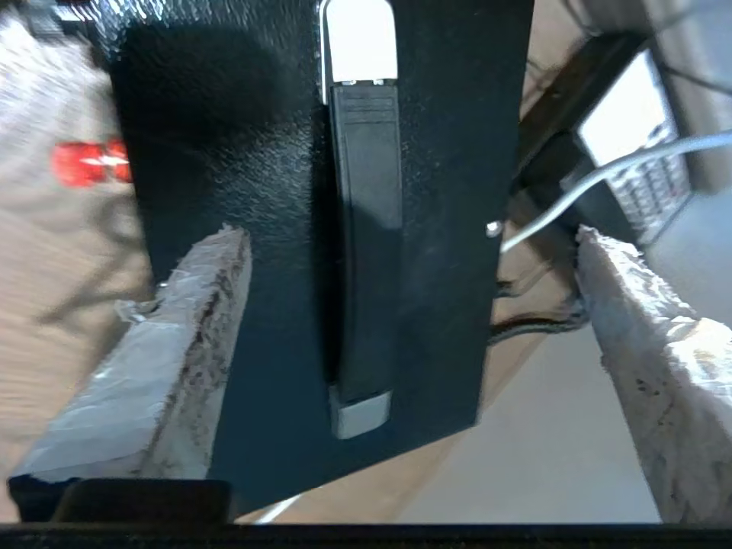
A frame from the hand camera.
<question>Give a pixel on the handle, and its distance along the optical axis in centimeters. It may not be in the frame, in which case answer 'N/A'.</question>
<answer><364, 252>, 21 cm</answer>
